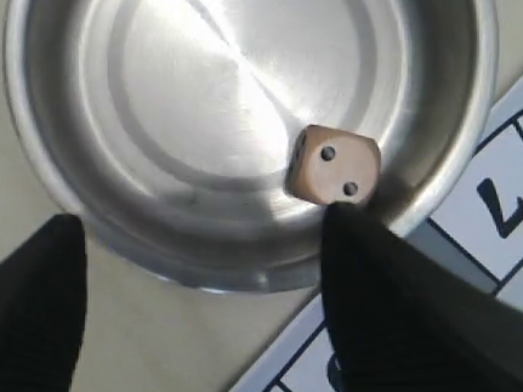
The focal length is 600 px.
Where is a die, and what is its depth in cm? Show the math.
Location: (335, 164)
Edge pixels: (326, 204), (344, 132)
Span in pixels = sqrt((344 - 326)^2 + (204 - 132)^2) = 74 px
Physical span ≈ 2.8 cm
Depth = focal length * physical span / span in pixels = 600 * 2.8 / 74 = 22.7 cm
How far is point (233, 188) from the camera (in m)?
0.26
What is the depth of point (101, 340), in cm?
25.6
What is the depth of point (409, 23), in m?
0.25
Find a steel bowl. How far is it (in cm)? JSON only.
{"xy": [217, 0], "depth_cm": 25.9}
